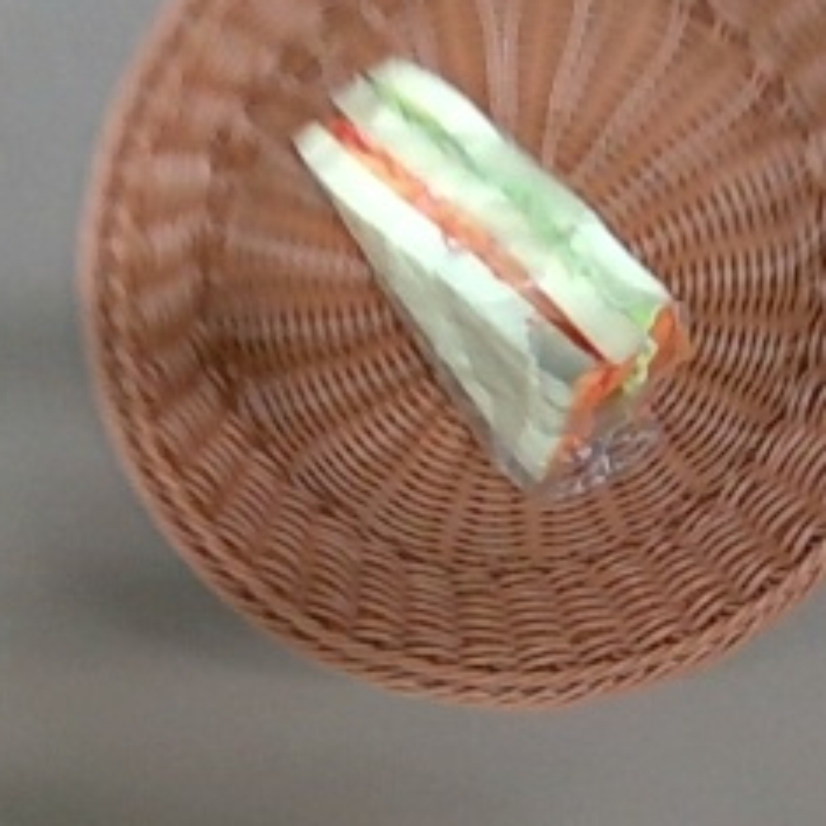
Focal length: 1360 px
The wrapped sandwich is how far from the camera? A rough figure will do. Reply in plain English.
Estimated at 389 millimetres.
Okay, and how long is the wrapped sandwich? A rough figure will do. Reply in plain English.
My estimate is 156 millimetres.
